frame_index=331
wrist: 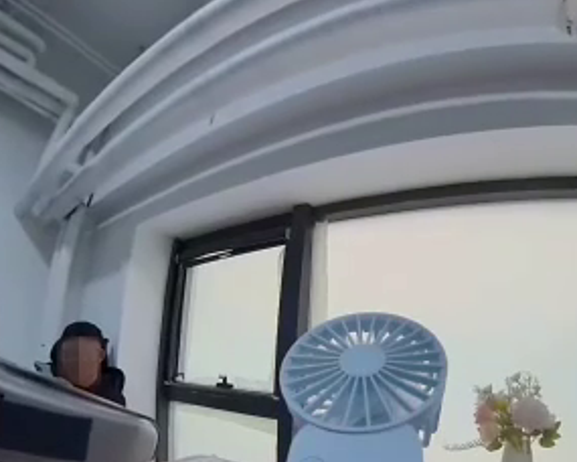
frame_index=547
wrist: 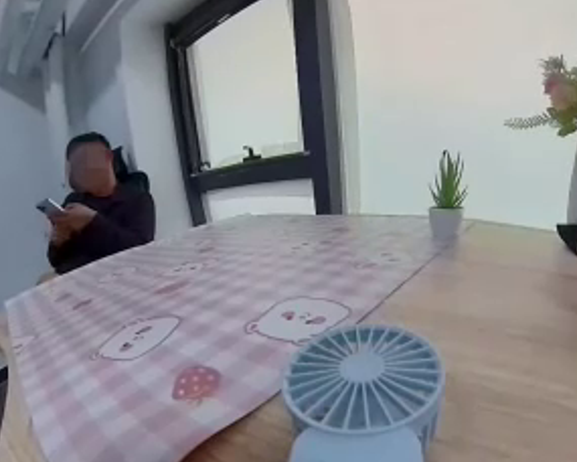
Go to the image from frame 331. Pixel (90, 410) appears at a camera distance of 0.110 m.
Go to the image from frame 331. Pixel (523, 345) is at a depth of 0.793 m.
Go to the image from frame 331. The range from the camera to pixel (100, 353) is 1.320 m.
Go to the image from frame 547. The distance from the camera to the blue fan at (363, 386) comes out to 0.096 m.
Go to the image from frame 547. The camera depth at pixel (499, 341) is 0.173 m.
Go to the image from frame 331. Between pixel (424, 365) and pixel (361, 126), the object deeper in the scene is pixel (361, 126).
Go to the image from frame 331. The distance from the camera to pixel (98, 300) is 1.896 m.
